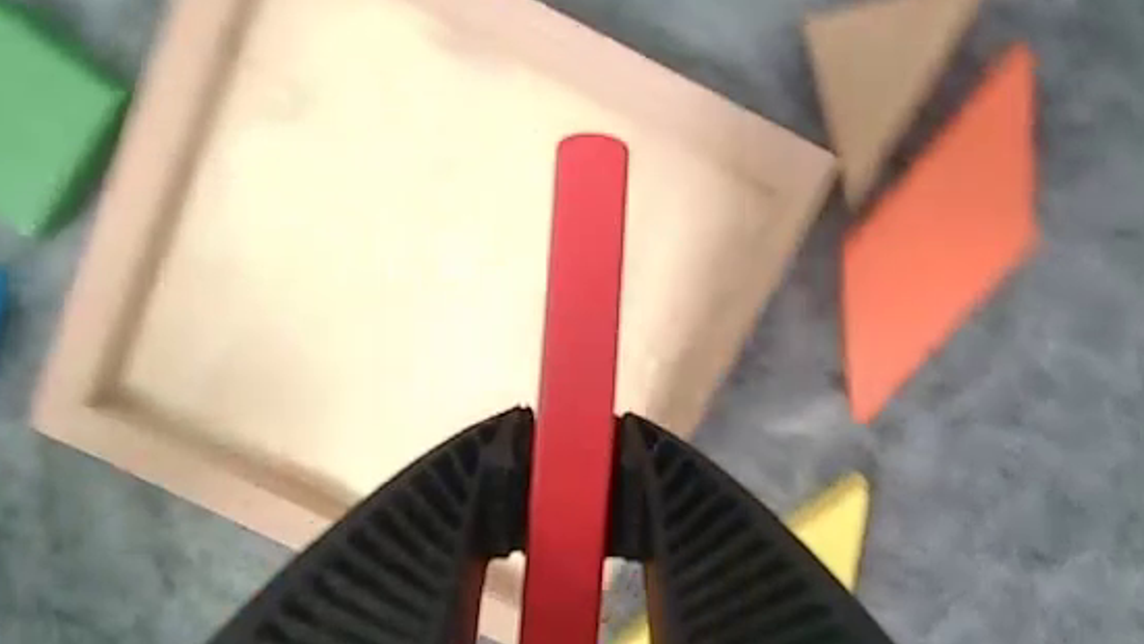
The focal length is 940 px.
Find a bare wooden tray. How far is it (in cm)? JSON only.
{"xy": [306, 300], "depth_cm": 19.4}
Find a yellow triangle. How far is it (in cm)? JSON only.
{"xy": [827, 524], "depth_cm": 19.3}
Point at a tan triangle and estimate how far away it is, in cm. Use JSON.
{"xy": [883, 50], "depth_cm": 17.1}
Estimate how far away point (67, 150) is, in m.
0.184
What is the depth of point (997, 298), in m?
0.190
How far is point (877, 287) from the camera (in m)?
0.181
